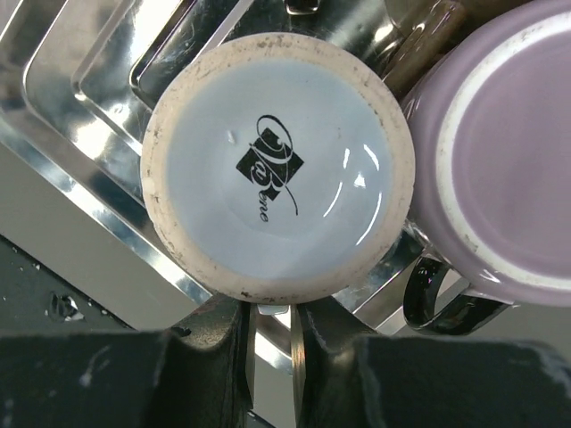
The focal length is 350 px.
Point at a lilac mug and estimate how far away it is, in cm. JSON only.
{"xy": [488, 118], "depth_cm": 9.0}
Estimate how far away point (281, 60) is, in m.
0.077
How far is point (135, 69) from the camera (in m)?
0.176
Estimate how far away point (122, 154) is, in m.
0.187
